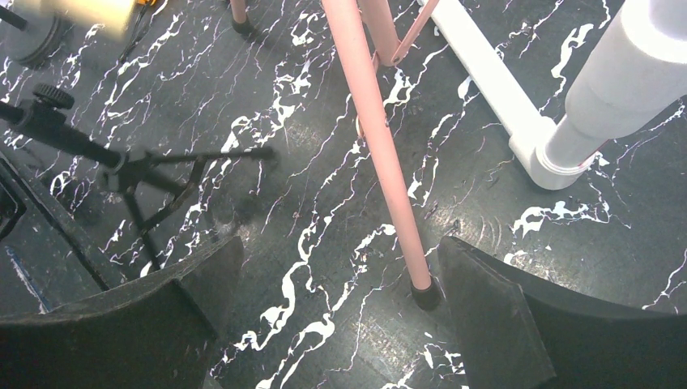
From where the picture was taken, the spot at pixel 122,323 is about 69 mm away.
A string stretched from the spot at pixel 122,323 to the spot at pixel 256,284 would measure 262 mm.
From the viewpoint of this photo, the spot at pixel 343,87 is 341 mm away.
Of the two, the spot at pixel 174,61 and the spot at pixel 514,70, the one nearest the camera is the spot at pixel 514,70.
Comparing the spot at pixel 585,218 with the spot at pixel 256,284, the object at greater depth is the spot at pixel 256,284.
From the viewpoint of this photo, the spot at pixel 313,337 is 294 mm away.
